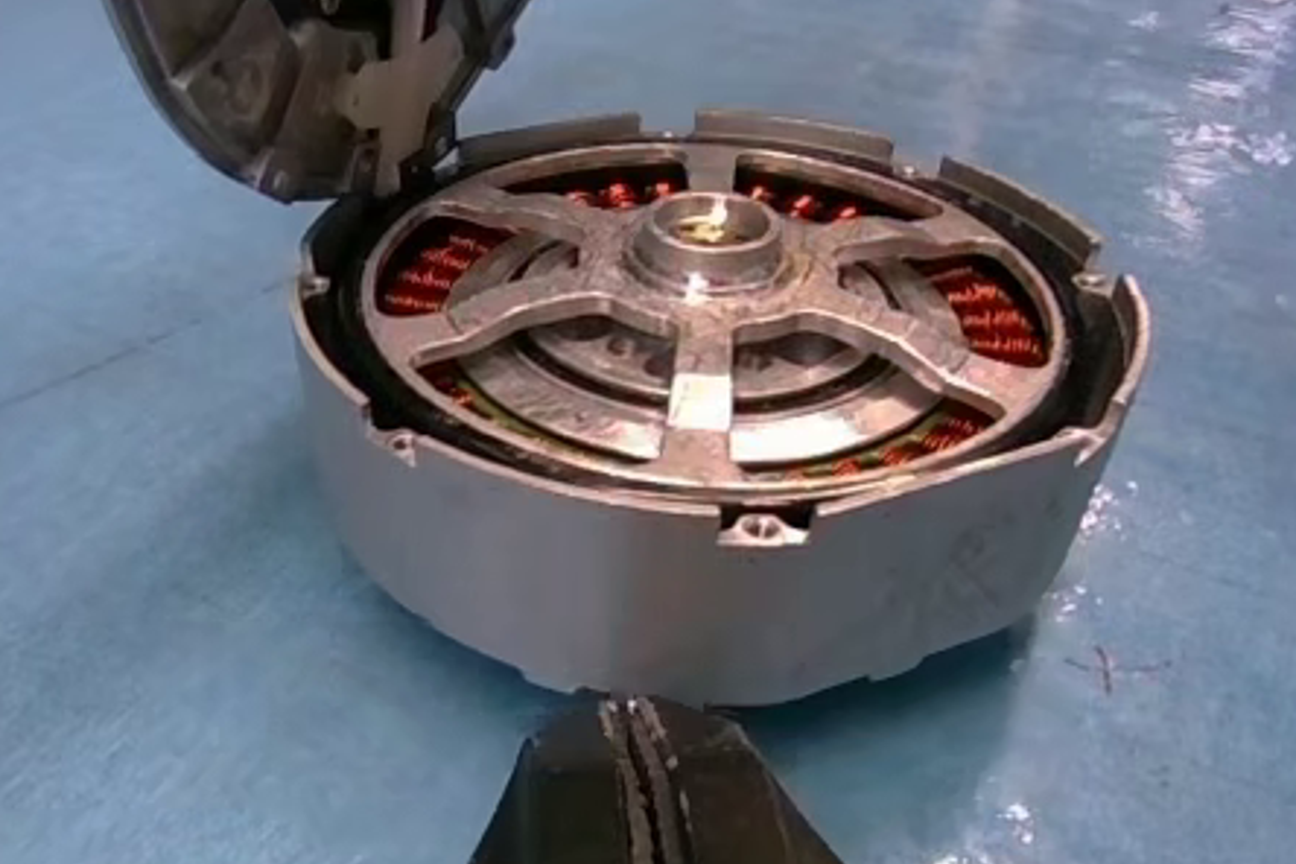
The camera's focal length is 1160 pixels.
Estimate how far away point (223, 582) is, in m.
0.14
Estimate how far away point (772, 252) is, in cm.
13.1
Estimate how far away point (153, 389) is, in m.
0.17
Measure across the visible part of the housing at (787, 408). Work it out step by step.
Physical size ≈ 8.0 cm
Opposite edges: (307, 408), (1125, 408)
Apparent size = 1125 − 307 = 818 px
